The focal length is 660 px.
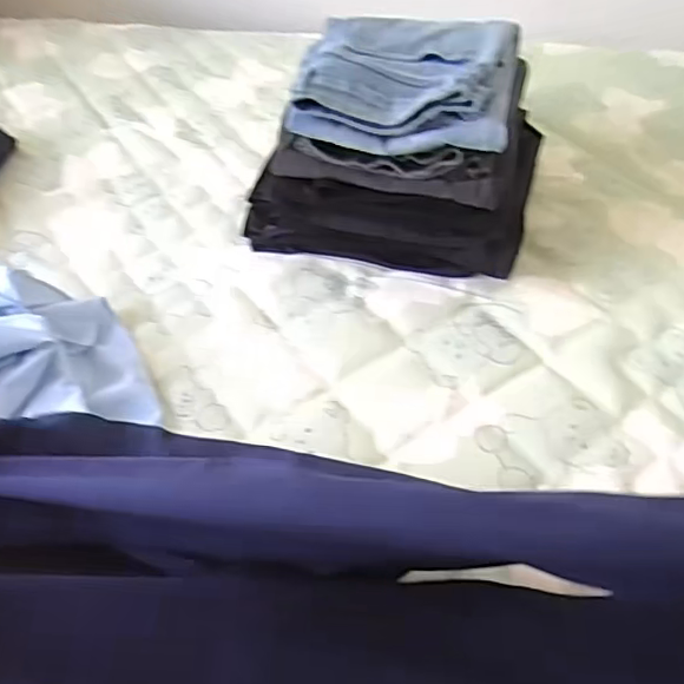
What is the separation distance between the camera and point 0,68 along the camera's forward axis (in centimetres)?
122.5

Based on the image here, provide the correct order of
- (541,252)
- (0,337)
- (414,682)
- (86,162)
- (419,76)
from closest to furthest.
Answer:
1. (414,682)
2. (0,337)
3. (419,76)
4. (541,252)
5. (86,162)

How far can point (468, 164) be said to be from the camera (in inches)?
28.65

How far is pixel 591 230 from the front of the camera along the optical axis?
880mm

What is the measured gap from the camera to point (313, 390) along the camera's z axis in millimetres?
733

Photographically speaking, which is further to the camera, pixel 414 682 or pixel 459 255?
pixel 459 255

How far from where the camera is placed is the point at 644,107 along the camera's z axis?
3.389ft

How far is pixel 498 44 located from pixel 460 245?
0.230 metres

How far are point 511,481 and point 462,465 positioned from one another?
0.053 m

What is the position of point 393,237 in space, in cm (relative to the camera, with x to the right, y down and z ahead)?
(6.2, -12.6, 80.3)

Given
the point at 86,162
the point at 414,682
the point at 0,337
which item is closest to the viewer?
the point at 414,682

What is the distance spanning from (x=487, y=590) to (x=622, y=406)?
28.3cm

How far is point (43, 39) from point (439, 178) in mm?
955

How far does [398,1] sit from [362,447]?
73.53 inches

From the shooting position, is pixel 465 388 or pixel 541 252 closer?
pixel 465 388

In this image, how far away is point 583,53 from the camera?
109.4 centimetres

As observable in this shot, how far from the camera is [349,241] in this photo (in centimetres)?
84.4

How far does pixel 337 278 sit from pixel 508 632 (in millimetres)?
458

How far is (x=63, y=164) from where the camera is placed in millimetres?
1008

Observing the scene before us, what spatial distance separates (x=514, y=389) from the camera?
0.723 meters

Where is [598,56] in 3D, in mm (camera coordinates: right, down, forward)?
(418, -466, 1086)

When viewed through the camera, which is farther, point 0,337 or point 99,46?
point 99,46

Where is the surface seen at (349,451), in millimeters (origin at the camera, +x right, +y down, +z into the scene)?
(8, 112, 686)
